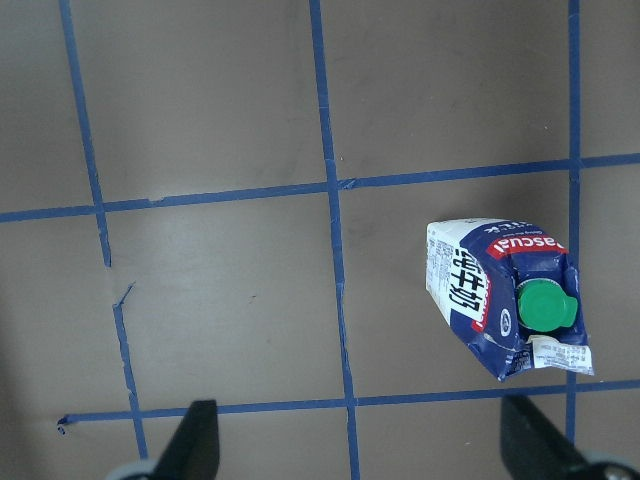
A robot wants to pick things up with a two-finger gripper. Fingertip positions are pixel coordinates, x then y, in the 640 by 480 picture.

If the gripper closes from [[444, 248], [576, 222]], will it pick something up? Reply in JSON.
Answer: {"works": false, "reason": "slips"}

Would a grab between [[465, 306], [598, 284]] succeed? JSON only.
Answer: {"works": true}

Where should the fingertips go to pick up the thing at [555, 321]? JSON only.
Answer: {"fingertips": [[464, 369], [591, 322]]}

